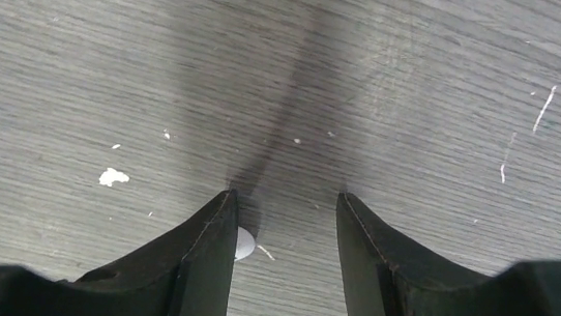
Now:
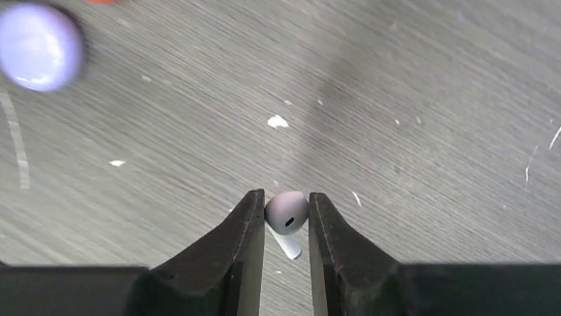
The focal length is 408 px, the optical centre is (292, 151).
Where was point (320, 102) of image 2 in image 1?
[167, 135]
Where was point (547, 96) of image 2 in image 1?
[524, 57]
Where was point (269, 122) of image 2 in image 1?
[101, 180]
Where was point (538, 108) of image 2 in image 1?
[512, 78]
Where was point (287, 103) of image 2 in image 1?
[115, 147]
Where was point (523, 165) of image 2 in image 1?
[496, 163]
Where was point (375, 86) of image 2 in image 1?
[247, 94]
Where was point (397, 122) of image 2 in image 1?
[297, 141]
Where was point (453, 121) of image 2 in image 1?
[384, 123]
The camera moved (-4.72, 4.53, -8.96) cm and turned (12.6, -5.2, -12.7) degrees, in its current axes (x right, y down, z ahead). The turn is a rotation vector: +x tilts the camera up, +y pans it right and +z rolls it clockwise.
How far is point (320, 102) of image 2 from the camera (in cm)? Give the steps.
In image 1: (167, 135)
Lens distortion: small
Without the rotation = (167, 135) rotated by (-12.6, 5.2, 12.7) degrees = (202, 201)
Parallax in x = 202 - 320 = -118 px
Pixels from centre = 202 - 292 = -90 px
Depth = (focal length * move right - pixels from centre * move ahead) / parallax = (408 * (-4.72) - (-90) * (-8.96)) / (-118) = (-1925.76 - 806.4) / (-118) = -2732.16 / (-118) = 23.2 cm
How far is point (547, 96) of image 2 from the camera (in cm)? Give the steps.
In image 1: (524, 57)
Lens distortion: small
Without the rotation = (524, 57) rotated by (-12.6, 5.2, 12.7) degrees = (578, 204)
Parallax in y = 204 - 96 = 108 px
Pixels from centre = 204 - 151 = 53 px
Depth = (focal length * move down - pixels from centre * move ahead) / parallax = (408 * 4.53 - 53 * (-8.96)) / 108 = (1848.24 - (-474.88)) / 108 = 2323.12 / 108 = 21.5 cm
